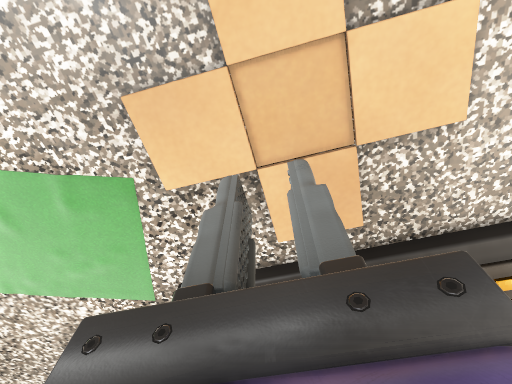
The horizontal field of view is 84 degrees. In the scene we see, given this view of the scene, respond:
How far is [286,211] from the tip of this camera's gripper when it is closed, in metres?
0.10

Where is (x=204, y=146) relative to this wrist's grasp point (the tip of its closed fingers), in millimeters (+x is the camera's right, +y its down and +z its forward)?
(-47, -34, 66)

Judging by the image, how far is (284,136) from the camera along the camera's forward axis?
219mm

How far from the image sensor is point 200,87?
0.646 ft

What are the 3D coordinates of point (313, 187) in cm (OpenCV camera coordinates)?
(2.4, -0.2, 11.6)

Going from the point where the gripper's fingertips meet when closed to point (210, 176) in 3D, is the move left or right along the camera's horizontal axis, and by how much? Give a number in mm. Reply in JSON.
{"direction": "left", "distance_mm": 44}

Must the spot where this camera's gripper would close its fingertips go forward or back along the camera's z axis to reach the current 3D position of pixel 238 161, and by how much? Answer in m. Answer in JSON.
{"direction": "forward", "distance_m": 0.072}

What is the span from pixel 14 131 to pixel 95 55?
9.7 cm

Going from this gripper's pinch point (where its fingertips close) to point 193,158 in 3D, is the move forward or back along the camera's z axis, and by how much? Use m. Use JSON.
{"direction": "forward", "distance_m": 0.071}

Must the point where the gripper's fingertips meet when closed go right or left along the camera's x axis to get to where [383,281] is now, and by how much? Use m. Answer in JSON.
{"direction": "right", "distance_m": 0.020}

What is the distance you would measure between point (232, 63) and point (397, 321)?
18.1 centimetres

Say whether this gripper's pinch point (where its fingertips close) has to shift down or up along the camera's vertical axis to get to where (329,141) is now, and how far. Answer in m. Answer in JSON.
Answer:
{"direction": "up", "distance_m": 0.038}

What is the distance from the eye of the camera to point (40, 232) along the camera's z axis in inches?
10.83

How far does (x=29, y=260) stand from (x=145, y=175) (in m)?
0.17

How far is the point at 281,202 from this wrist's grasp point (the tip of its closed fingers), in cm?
9.3

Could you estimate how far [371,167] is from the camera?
0.24 metres

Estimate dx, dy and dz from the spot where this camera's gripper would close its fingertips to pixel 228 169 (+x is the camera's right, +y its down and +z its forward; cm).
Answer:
(-2.9, -1.7, 7.6)

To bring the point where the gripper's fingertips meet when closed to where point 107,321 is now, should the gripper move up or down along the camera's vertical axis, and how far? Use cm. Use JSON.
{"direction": "down", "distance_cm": 3.3}

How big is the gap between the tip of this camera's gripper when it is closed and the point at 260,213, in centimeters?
11.2

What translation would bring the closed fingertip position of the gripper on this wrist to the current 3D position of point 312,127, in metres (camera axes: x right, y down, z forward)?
(0.036, -0.048, 0.062)
